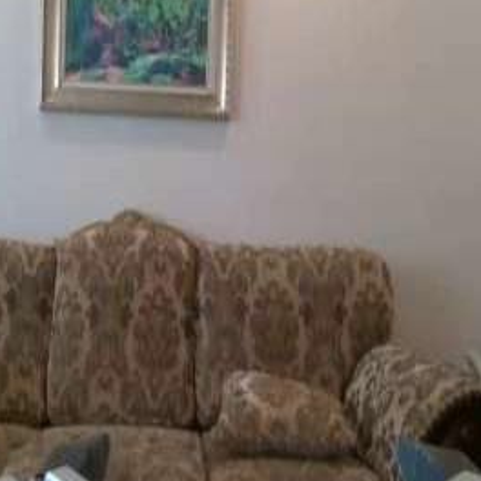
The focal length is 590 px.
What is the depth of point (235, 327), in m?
2.179
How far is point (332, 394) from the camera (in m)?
2.169
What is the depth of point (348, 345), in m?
2.190
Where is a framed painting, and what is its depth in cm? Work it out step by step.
Position in the image: (135, 42)
Edges: (46, 6), (230, 15)
Span in pixels = sqrt((230 - 46)**2 + (15 - 6)**2) = 184 px
Real span ~ 76.5 cm
Depth = focal length * real span / span in pixels = 590 * 76.5 / 184 = 245.3 cm
